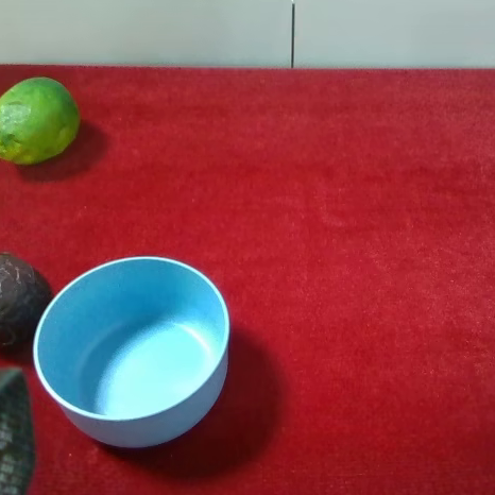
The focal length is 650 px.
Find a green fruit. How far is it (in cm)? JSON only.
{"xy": [34, 120], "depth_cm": 53.5}
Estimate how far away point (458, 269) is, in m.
0.479
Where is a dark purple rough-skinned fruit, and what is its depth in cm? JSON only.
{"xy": [1, 295], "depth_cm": 40.7}
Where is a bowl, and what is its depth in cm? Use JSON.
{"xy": [131, 341], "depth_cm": 43.0}
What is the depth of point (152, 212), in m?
0.527
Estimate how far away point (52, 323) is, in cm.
38.2
